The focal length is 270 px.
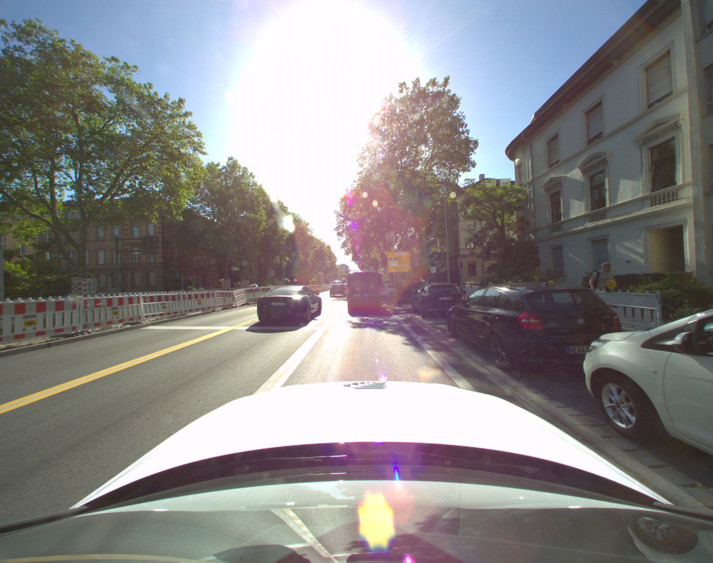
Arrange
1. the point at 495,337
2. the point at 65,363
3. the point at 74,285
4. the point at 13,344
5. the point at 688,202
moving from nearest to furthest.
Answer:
the point at 495,337, the point at 65,363, the point at 13,344, the point at 688,202, the point at 74,285

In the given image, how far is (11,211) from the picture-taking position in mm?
16810

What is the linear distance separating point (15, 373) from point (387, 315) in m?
10.4

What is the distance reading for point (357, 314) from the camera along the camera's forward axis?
12.9 m

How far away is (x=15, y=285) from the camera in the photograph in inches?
754

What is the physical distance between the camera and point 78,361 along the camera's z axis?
5.33 meters

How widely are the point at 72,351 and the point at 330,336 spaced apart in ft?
19.8

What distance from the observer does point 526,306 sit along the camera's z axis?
398 cm

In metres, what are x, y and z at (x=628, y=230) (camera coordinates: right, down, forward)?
(13.42, -2.44, 13.41)

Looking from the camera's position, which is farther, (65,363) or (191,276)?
(191,276)

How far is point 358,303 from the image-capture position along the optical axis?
48.3ft

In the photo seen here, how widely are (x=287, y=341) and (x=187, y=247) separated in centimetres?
3616

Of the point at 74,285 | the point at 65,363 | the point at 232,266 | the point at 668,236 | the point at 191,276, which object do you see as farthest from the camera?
the point at 232,266

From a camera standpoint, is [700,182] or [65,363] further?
[700,182]

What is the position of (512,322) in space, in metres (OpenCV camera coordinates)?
(2.33, 0.64, 4.12)

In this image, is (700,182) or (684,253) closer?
(700,182)

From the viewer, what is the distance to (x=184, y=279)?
135 feet

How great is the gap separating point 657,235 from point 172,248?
53.1 m

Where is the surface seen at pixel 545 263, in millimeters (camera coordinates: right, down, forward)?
(13496, -1192, 19536)

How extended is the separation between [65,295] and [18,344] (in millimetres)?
21792

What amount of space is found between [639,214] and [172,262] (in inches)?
2001

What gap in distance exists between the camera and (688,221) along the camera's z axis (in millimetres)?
10987

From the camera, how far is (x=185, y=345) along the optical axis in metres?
6.64
